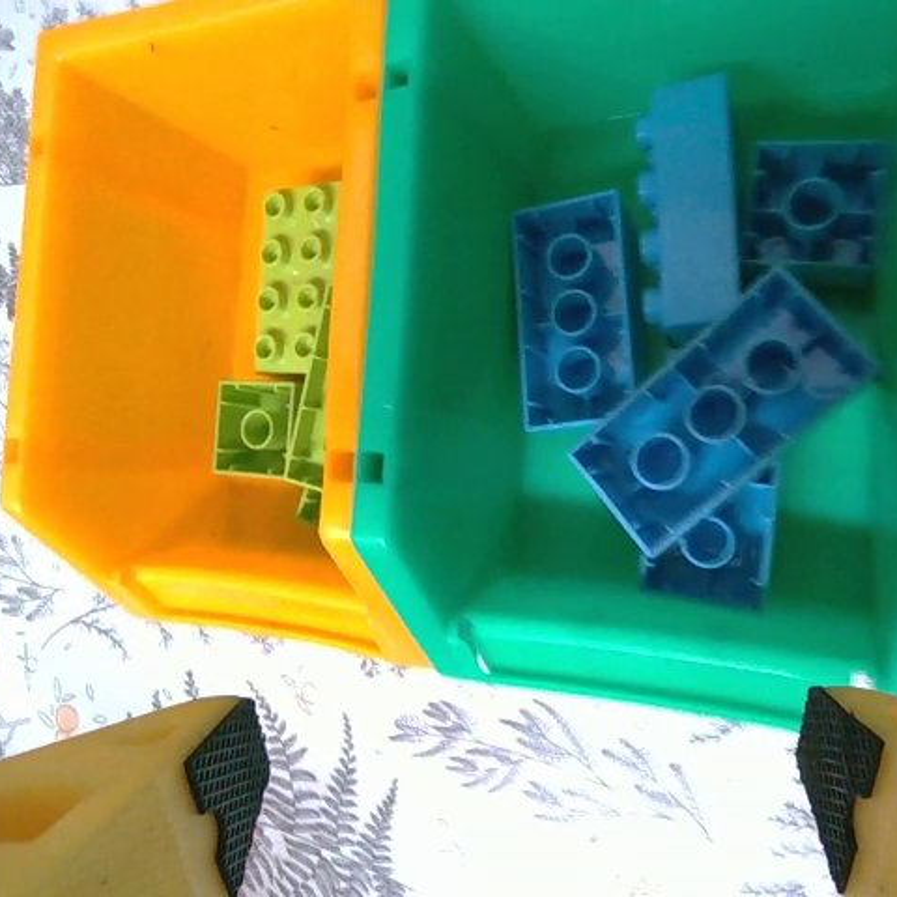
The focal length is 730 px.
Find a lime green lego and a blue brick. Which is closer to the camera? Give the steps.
Lime green lego: at (299, 215), depth ~ 24.3 cm
Blue brick: at (701, 428), depth ~ 16.5 cm
Comparison: 16.5 < 24.3
Closer: blue brick
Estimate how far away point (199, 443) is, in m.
0.261
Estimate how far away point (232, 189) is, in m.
0.268
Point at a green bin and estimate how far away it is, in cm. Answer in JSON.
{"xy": [507, 569], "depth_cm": 21.5}
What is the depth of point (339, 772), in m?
0.252
